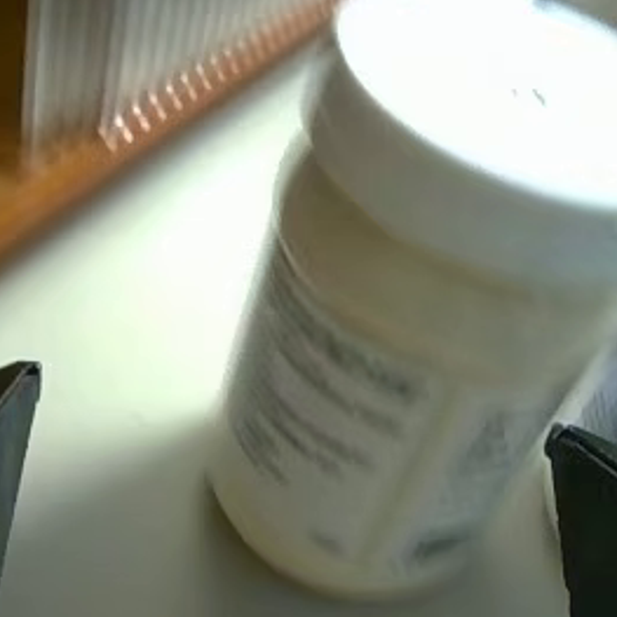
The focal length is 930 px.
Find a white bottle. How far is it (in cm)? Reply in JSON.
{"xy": [489, 181], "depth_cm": 11.8}
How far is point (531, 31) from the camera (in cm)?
14.6
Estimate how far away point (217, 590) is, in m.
0.17
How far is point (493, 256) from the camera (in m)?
0.12
